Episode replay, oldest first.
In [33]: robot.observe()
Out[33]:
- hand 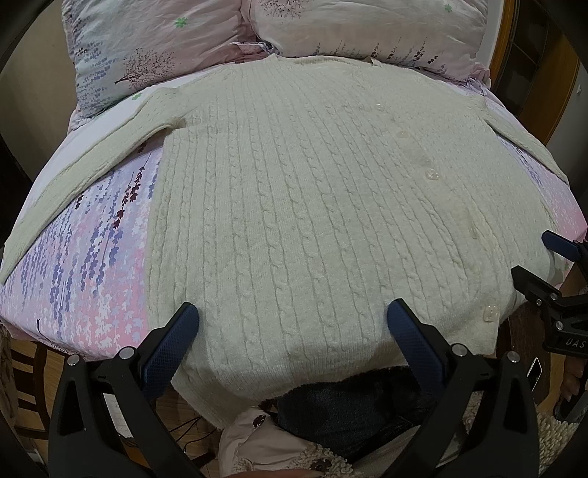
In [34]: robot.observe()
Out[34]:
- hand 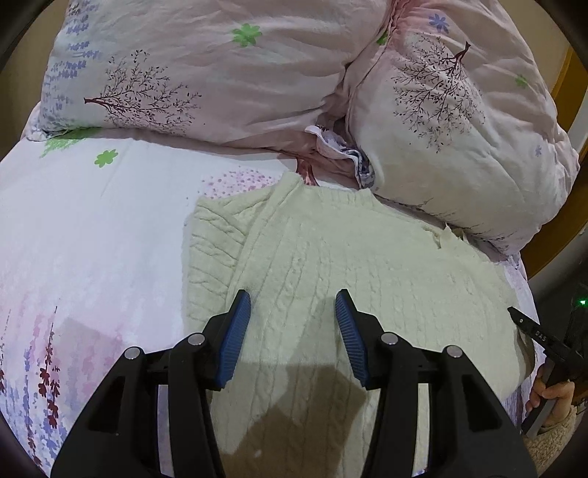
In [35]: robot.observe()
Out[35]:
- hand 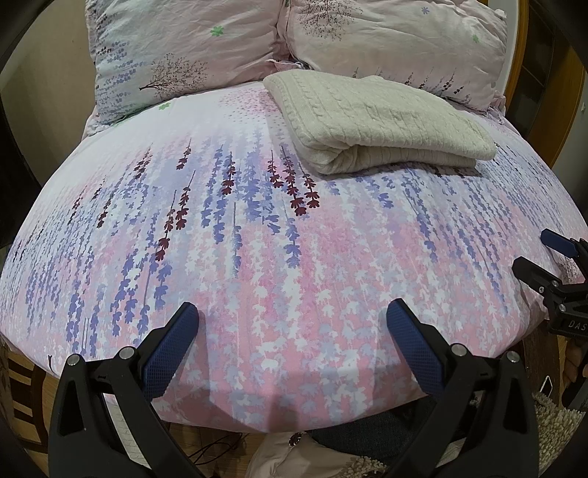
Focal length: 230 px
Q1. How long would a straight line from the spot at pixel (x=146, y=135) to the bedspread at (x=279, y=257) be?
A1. 276 mm

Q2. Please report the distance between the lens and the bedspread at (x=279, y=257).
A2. 131 mm

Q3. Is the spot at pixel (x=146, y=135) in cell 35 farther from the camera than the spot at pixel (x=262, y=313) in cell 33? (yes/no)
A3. Yes

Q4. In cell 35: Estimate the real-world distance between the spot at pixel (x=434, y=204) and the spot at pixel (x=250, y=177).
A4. 150 mm

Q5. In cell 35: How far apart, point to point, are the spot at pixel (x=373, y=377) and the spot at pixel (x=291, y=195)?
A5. 129 mm

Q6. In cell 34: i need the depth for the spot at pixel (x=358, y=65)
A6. 184 mm

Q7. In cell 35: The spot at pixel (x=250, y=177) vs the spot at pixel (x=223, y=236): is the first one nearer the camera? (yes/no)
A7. No

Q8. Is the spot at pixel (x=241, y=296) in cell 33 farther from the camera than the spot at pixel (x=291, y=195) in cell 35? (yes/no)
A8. No

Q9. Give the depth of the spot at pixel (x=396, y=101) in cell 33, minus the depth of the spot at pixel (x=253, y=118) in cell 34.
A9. 41 mm

